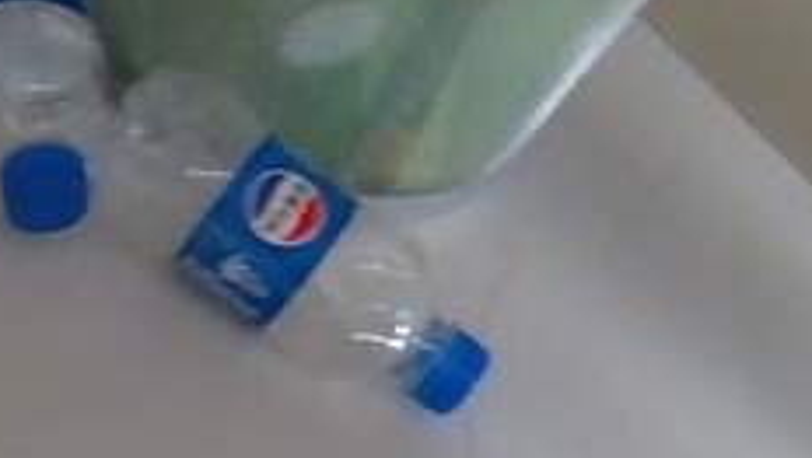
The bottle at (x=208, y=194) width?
0.055m
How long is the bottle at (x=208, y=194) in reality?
0.154m
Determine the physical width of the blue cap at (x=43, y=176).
0.030m
